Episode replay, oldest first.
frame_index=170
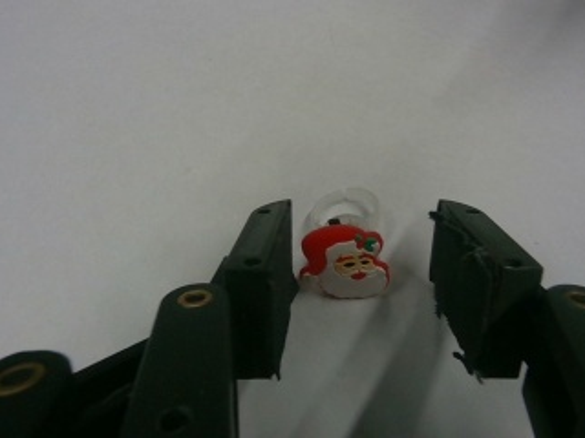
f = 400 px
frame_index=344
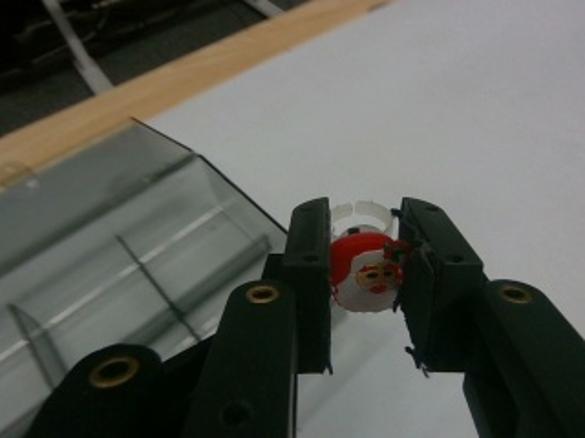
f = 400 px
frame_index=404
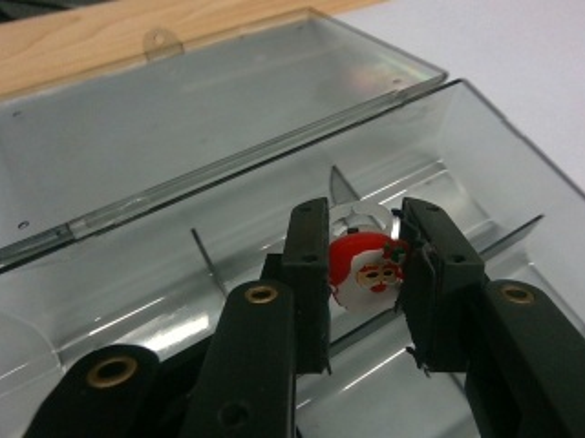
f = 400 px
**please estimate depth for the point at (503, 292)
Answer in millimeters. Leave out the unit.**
68

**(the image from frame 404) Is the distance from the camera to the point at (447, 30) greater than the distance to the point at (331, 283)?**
yes

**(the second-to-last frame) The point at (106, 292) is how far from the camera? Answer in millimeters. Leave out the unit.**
236

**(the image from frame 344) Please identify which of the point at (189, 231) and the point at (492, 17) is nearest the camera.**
point at (189, 231)

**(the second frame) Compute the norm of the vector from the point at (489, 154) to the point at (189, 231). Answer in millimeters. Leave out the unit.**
211

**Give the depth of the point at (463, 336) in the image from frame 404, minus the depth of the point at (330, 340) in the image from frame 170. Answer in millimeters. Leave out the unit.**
-33

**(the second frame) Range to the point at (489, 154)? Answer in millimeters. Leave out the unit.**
270

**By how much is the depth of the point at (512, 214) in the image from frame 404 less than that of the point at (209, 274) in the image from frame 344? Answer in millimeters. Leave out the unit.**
60

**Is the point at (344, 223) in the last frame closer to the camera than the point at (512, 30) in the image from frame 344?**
yes

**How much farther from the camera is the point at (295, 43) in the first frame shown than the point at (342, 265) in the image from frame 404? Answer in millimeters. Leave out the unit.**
77

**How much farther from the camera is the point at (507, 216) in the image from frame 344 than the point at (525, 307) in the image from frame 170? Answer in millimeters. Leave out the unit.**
170

